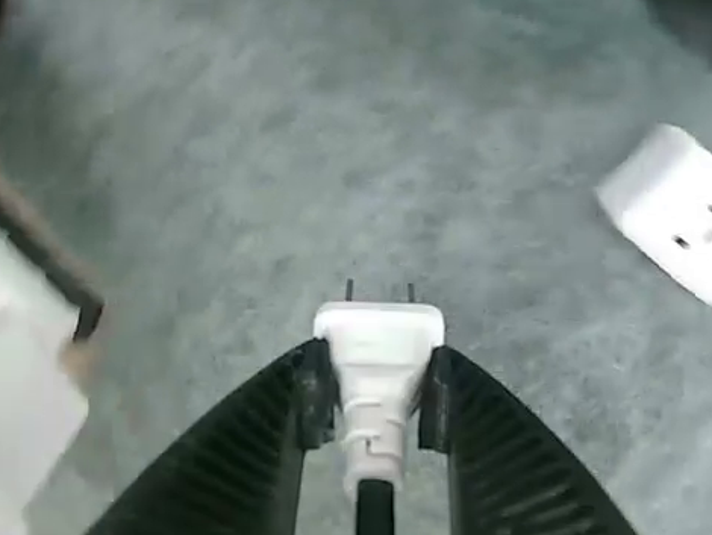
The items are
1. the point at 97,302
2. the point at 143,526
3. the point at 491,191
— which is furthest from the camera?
the point at 97,302

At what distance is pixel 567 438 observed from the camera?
0.235 m

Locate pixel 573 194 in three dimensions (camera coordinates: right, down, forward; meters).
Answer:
(0.064, -0.021, 0.196)

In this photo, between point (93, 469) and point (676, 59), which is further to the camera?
point (93, 469)

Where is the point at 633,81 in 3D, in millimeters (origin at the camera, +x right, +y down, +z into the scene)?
(76, -51, 180)

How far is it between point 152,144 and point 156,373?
0.258ft

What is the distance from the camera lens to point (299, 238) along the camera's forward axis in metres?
0.208

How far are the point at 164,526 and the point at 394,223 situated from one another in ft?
0.425

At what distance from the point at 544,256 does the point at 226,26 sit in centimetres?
11.2

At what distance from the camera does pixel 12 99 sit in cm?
19.7

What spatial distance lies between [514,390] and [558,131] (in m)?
0.089

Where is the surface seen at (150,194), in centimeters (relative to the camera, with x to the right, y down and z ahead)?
(-5.9, -2.1, 20.6)

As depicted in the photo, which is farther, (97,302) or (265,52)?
(97,302)

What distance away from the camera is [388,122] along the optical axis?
0.190m

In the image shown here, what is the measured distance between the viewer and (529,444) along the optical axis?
102 mm

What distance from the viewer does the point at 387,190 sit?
199 millimetres

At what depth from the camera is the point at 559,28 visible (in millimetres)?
176

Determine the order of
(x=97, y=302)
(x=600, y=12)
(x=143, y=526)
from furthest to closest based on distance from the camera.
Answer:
(x=97, y=302) → (x=600, y=12) → (x=143, y=526)

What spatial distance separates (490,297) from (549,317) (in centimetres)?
2.1

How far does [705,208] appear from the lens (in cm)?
17.2

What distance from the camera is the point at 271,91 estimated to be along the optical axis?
18.9 centimetres

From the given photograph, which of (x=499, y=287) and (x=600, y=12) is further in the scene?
(x=499, y=287)
